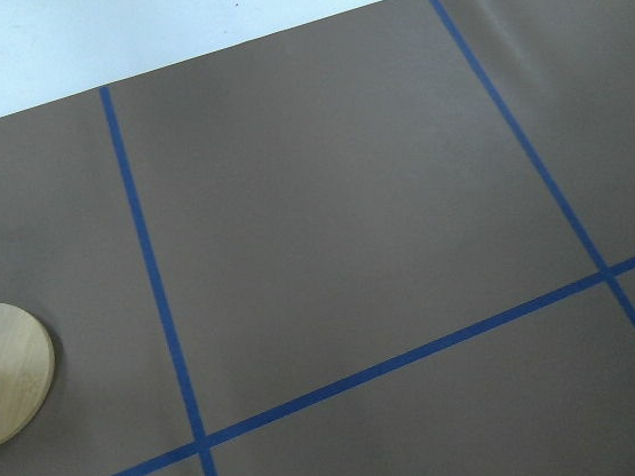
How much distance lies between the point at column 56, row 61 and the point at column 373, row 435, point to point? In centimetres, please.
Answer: 53 cm
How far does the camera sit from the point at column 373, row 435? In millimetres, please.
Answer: 451 mm
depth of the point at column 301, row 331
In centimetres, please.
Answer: 49 cm
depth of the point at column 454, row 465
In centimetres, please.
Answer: 44 cm
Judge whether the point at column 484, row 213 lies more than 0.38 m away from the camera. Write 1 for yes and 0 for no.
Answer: 1
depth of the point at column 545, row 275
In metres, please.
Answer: 0.51 m
